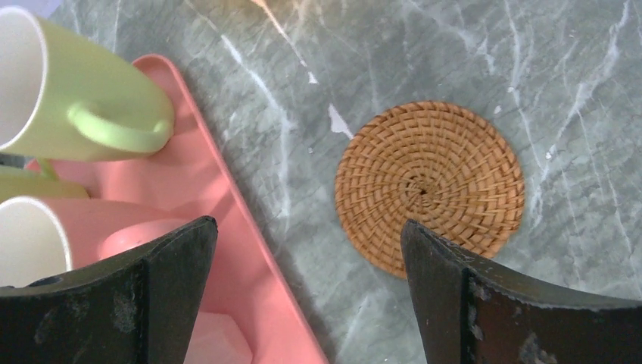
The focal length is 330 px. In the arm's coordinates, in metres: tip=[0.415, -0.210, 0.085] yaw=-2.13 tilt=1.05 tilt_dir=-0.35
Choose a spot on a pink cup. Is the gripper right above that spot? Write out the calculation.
Pink cup: at (60, 233)
Where the gripper would land: (343, 223)
Gap right in the image: about -0.110 m
Gap up in the image: about -0.007 m
Image right, in the arm's axes = (cos(yaw), sin(yaw)) = (cos(-2.13), sin(-2.13)) = (-0.531, -0.848)
Image up, in the arm's axes = (-sin(yaw), cos(yaw)) = (0.848, -0.531)
Move = gap right * image right + gap up * image up = -0.110 * (-0.531, -0.848) + (-0.007) * (0.848, -0.531) = (0.052, 0.097) m
Target = tip + move = (0.415, -0.210) + (0.052, 0.097) = (0.467, -0.113) m
Distance to move = sqrt(0.052^2 + 0.097^2) = 0.110 m
Lined up (within 0.02 m)? 0.110 >= 0.02, so no
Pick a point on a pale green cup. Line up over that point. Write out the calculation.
Pale green cup: at (85, 110)
Where the gripper would land: (343, 223)
Gap right in the image: about -0.123 m
Gap up in the image: about 0.060 m
Image right, in the arm's axes = (cos(yaw), sin(yaw)) = (cos(-2.13), sin(-2.13)) = (-0.531, -0.848)
Image up, in the arm's axes = (-sin(yaw), cos(yaw)) = (0.848, -0.531)
Move = gap right * image right + gap up * image up = -0.123 * (-0.531, -0.848) + 0.060 * (0.848, -0.531) = (0.116, 0.072) m
Target = tip + move = (0.415, -0.210) + (0.116, 0.072) = (0.531, -0.138) m
Distance to move = sqrt(0.116^2 + 0.072^2) = 0.137 m
Lined up before moving (within 0.02 m)? 0.137 >= 0.02, so no
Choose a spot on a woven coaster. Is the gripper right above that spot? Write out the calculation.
Woven coaster: at (428, 171)
Where the gripper would land: (343, 223)
Gap right in the image: about 0.052 m
Gap up in the image: about 0.032 m
Image right, in the arm's axes = (cos(yaw), sin(yaw)) = (cos(-2.13), sin(-2.13)) = (-0.531, -0.848)
Image up, in the arm's axes = (-sin(yaw), cos(yaw)) = (0.848, -0.531)
Move = gap right * image right + gap up * image up = 0.052 * (-0.531, -0.848) + 0.032 * (0.848, -0.531) = (0.000, -0.061) m
Target = tip + move = (0.415, -0.210) + (0.000, -0.061) = (0.415, -0.271) m
Distance to move = sqrt(0.000^2 + (-0.061)^2) = 0.061 m
Lined up (within 0.02 m)? 0.061 >= 0.02, so no
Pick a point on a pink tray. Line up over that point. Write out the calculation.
Pink tray: at (179, 181)
Where the gripper would land: (343, 223)
Gap right in the image: about -0.136 m
Gap up in the image: about 0.032 m
Image right, in the arm's axes = (cos(yaw), sin(yaw)) = (cos(-2.13), sin(-2.13)) = (-0.531, -0.848)
Image up, in the arm's axes = (-sin(yaw), cos(yaw)) = (0.848, -0.531)
Move = gap right * image right + gap up * image up = -0.136 * (-0.531, -0.848) + 0.032 * (0.848, -0.531) = (0.099, 0.098) m
Target = tip + move = (0.415, -0.210) + (0.099, 0.098) = (0.514, -0.112) m
Distance to move = sqrt(0.099^2 + 0.098^2) = 0.139 m
Lined up before moving (within 0.02 m)? 0.139 >= 0.02, so no
